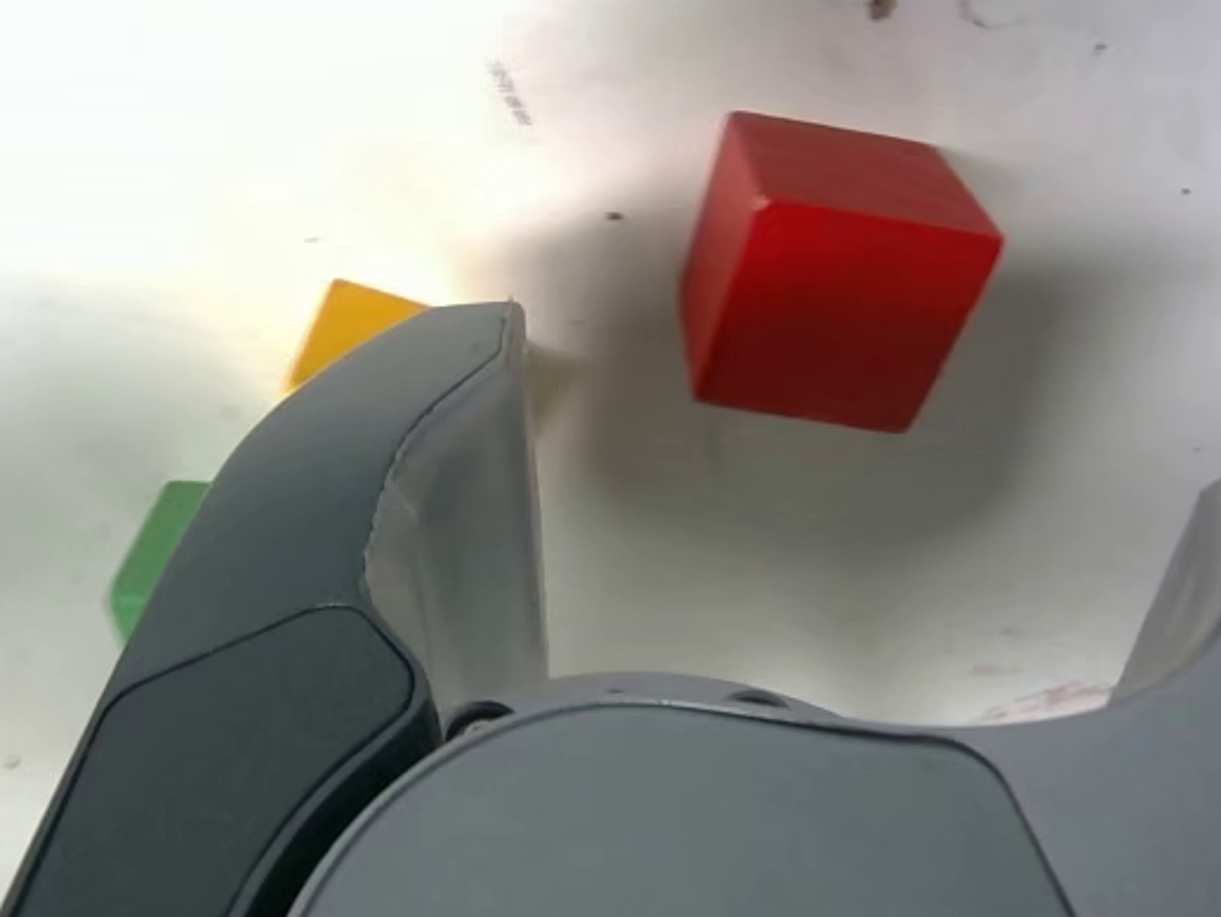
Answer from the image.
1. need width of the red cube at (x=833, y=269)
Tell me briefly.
I'd put it at 0.051 m.
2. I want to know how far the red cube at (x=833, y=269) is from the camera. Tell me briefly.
0.145 m from the camera.
